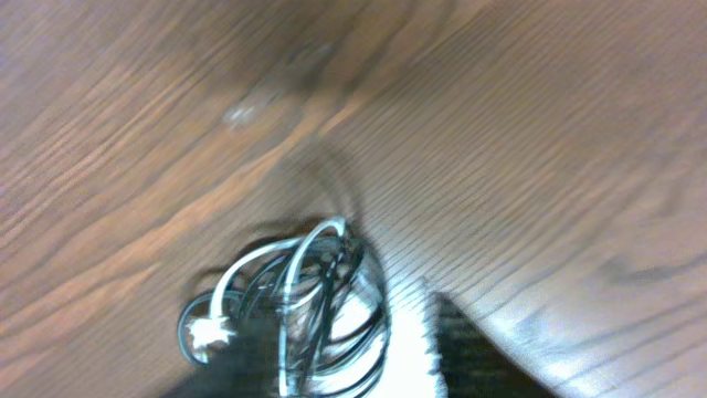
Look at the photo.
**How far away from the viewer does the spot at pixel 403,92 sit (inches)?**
The depth is 9.1 inches.

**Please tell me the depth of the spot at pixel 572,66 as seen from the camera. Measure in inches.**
Somewhere near 8.9 inches.

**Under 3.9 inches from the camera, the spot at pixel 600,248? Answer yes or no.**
no

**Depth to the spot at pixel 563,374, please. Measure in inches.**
Its depth is about 9.6 inches.

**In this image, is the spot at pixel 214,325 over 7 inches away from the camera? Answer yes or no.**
yes

